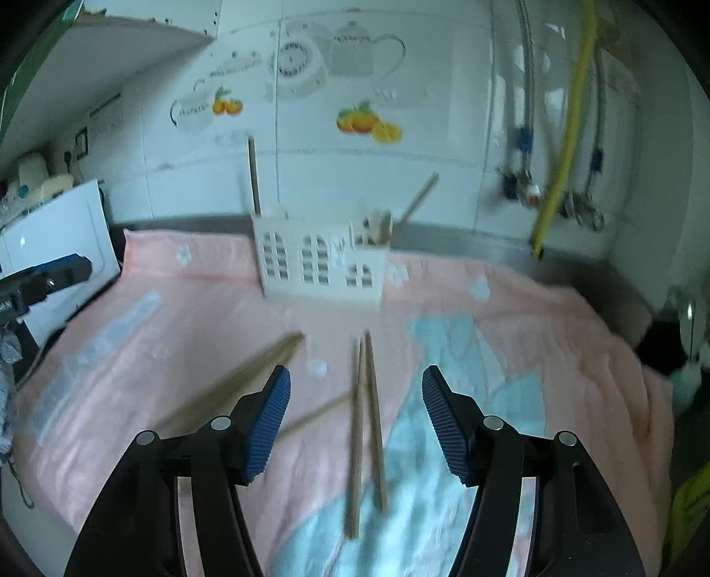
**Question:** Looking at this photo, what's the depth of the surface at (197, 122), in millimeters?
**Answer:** 355 millimeters

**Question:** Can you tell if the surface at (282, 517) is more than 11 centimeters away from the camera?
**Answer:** Yes

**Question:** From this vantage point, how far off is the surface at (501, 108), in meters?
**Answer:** 0.290 meters

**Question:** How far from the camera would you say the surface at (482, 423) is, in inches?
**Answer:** 2.9 inches

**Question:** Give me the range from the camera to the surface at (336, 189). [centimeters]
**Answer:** 41.1 centimeters

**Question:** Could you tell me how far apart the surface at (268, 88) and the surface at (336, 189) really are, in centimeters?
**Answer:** 21.2 centimeters

